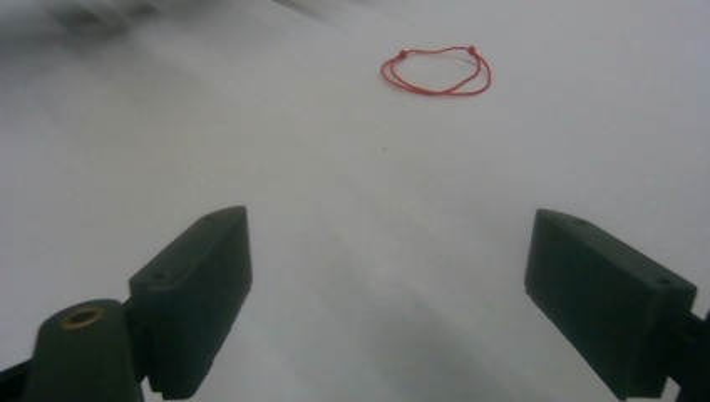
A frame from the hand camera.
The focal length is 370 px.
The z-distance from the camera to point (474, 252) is 0.158 metres.
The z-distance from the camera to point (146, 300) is 0.062 metres.
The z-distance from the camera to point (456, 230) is 0.165 metres.
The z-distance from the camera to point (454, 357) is 0.134 metres.
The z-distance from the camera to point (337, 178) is 0.186 metres.
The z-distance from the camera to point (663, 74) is 0.221 metres.
